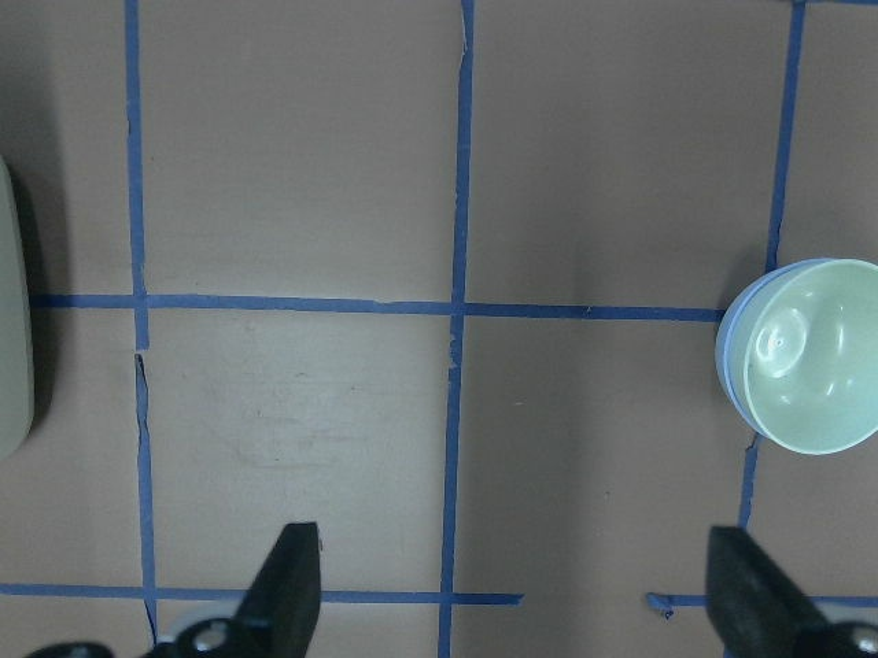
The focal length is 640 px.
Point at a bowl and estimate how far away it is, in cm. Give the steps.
Location: (797, 339)
Opposite edges: (796, 263), (796, 451)
Size in pixels = 451 - 263 = 188 px
Real size ≈ 13.0 cm
Depth = focal length * real size / size in pixels = 640 * 13.0 / 188 = 44.3 cm
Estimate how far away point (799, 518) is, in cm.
51.8
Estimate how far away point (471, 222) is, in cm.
47.8
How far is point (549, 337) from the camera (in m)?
0.491
